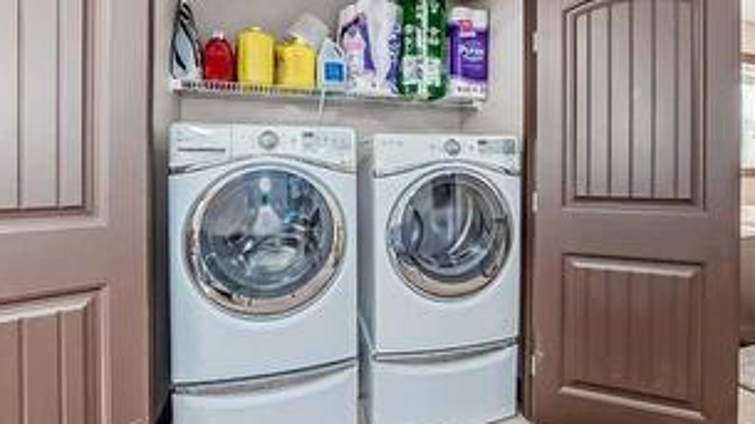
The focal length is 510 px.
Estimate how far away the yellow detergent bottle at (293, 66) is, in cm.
217.0
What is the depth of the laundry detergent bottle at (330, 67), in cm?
219.3
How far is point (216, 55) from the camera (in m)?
2.06
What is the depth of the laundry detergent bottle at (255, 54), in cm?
209.8
